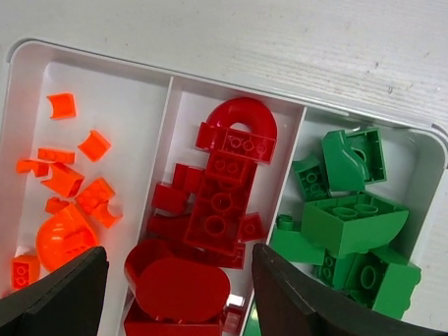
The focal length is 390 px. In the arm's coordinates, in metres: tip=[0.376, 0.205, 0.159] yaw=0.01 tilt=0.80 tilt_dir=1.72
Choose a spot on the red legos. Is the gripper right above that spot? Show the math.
Red legos: pixel (215, 205)
Spot straight below the gripper: (204, 222)
Offset right in the image ≈ 0.006 m
Offset up in the image ≈ 0.009 m
Image right, in the arm's axes = (cos(yaw), sin(yaw)) = (cos(0.01), sin(0.01)) = (1.000, 0.010)
Image up, in the arm's axes = (-sin(yaw), cos(yaw)) = (-0.010, 1.000)
Move = offset right · image right + offset up · image up = 0.006 · (1.000, 0.010) + 0.009 · (-0.010, 1.000) = (0.006, 0.009) m
Target = tip + move = (0.376, 0.205) + (0.006, 0.009) = (0.382, 0.214) m
Distance to move = √(0.006² + 0.009²) = 0.011 m
Lined up (within 0.02 m)? 0.011 < 0.02, so yes
